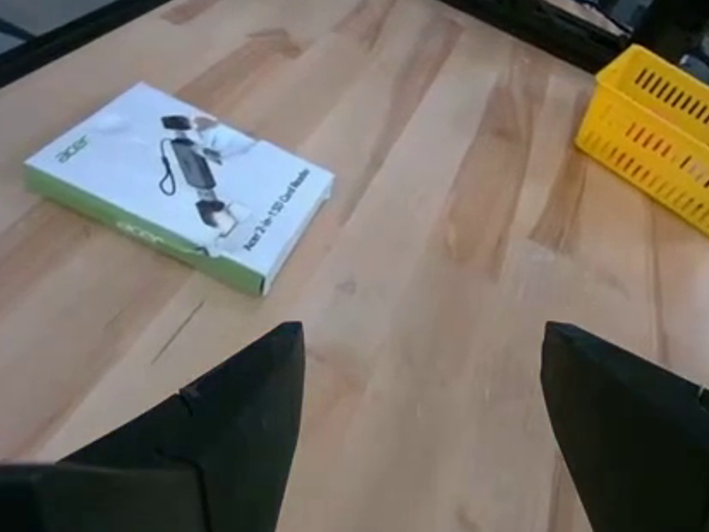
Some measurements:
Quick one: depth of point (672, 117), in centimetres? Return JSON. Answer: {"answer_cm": 44.6}
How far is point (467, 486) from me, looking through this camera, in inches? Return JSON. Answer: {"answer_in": 8.5}
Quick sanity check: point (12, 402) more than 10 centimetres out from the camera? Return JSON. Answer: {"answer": true}
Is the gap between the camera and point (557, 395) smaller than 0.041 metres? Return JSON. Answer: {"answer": false}
